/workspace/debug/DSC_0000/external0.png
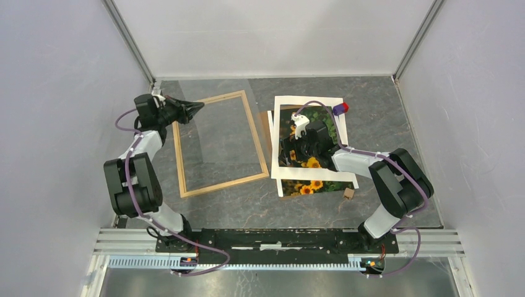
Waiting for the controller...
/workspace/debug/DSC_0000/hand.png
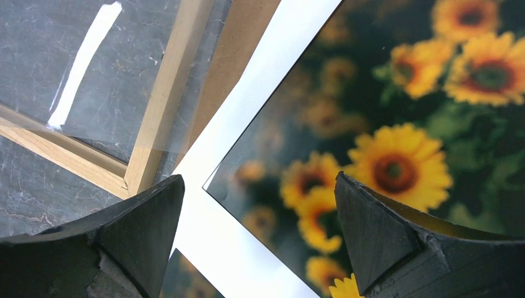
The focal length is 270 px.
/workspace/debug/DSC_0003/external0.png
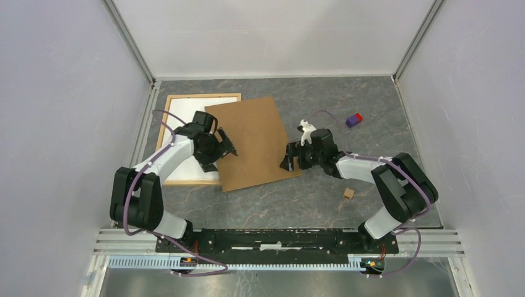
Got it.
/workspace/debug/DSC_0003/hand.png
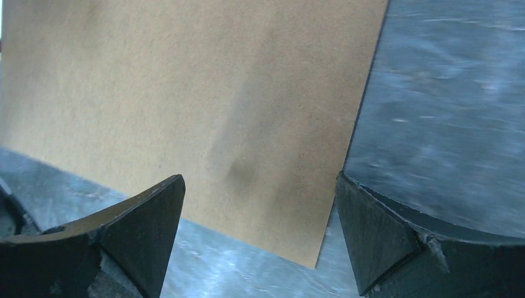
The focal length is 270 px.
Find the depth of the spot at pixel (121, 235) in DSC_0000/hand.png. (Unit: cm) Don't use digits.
eight centimetres

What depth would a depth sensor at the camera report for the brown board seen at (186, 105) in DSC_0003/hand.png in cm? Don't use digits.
nineteen centimetres

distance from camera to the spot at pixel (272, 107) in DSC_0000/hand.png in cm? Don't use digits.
eighteen centimetres

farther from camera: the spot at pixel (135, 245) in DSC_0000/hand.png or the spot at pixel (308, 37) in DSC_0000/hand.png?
the spot at pixel (308, 37) in DSC_0000/hand.png

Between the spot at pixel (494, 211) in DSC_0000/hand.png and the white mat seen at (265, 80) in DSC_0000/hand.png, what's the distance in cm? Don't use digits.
sixteen centimetres

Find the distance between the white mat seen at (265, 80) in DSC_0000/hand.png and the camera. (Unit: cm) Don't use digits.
eighteen centimetres

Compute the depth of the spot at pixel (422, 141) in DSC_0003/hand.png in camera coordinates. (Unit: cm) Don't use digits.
thirteen centimetres

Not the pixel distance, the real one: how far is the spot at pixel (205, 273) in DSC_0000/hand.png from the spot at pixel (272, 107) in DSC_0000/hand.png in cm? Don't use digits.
thirteen centimetres

